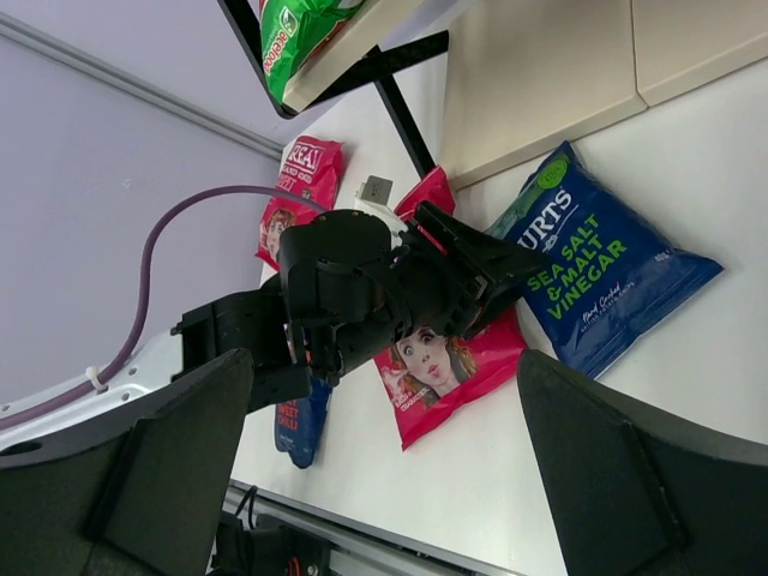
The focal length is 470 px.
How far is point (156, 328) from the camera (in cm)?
87.2
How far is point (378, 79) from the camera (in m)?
0.53
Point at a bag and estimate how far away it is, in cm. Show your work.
Position in the image: (615, 279)
Endpoints: (542, 327), (634, 213)
Apparent size = √((634 − 542)² + (327 − 213)²) = 146 px
Actual size ≈ 11.5 cm
Distance from the camera = focal length × actual size / apparent size = 470 × 11.5 / 146 = 37.0 cm
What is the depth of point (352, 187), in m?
0.77
